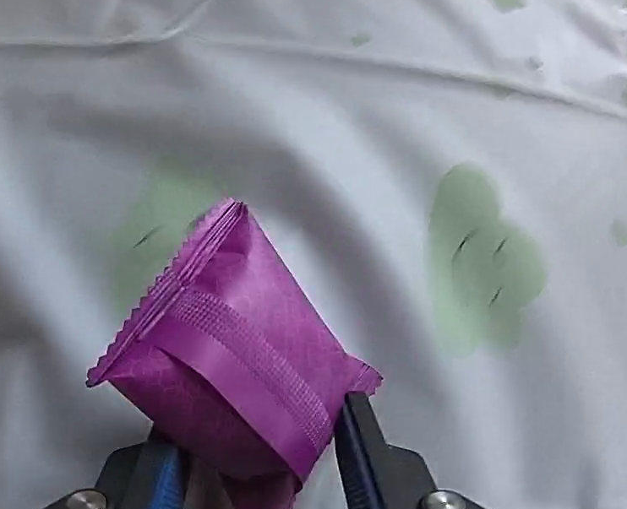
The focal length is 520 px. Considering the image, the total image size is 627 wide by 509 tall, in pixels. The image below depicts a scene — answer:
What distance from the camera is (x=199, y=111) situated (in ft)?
0.57

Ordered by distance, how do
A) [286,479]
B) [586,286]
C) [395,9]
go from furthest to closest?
[395,9]
[586,286]
[286,479]

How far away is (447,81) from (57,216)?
0.16 metres

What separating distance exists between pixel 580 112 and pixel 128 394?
0.689 ft

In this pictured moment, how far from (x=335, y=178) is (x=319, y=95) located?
0.125 ft

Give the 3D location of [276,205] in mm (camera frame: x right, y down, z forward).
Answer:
(-11, -15, 162)

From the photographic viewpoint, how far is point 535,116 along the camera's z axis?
19.7cm

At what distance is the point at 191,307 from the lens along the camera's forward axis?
9.8 cm

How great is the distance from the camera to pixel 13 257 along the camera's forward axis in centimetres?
13.7

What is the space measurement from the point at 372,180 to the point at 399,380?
0.07 m

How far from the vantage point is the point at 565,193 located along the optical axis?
18.1 centimetres

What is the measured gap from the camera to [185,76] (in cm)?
18.2

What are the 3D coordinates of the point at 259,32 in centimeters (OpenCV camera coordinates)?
(-2.1, -9.1, 19.8)

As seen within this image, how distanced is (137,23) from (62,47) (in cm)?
3.3

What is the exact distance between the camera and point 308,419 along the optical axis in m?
0.10

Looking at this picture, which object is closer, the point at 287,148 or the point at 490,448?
the point at 490,448

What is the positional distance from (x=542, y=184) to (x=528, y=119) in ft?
0.11

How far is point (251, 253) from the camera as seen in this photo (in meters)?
0.11

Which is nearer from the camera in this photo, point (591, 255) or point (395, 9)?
point (591, 255)

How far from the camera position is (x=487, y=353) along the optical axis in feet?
0.49

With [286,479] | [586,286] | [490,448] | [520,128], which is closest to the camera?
[286,479]

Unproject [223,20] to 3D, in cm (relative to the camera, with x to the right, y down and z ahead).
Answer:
(-3.6, -9.8, 20.0)
